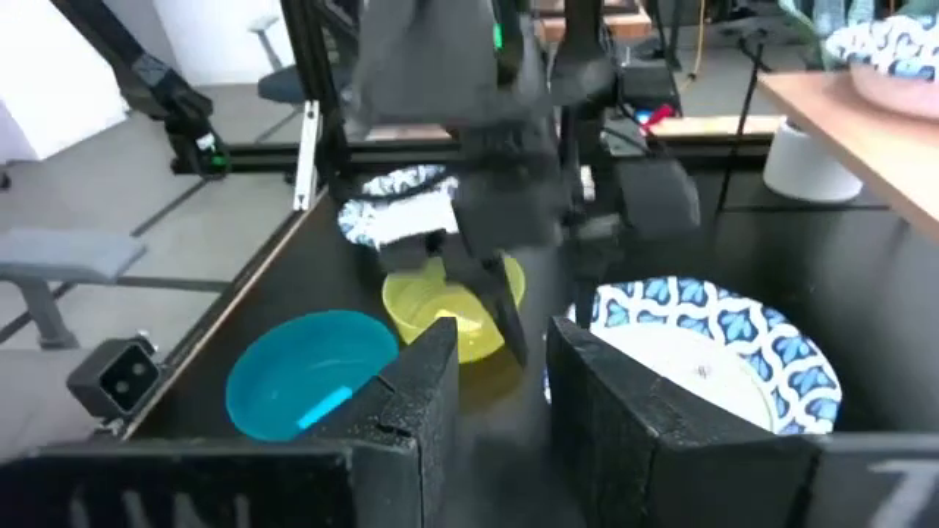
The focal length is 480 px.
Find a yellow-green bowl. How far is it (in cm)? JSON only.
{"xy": [421, 299], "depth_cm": 44.7}
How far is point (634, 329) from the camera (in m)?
0.381
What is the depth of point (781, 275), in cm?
44.5
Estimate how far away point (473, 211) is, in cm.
21.2
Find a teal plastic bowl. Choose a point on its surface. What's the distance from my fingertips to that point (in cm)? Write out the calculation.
Where the fingertips would meet: at (513, 346), depth: about 10.9 cm
Teal plastic bowl: at (311, 361), depth: about 39.0 cm
Ahead = object depth - fingertip depth = 39.0 - 10.9 = 28.1 cm
Right of the fingertips: about -13.7 cm
Down from the fingertips: about 6.0 cm
Total distance = sqrt(ahead^2 + right^2 + down^2) = sqrt(28.1^2 + (-13.7)^2 + 6.0^2) = 31.8 cm
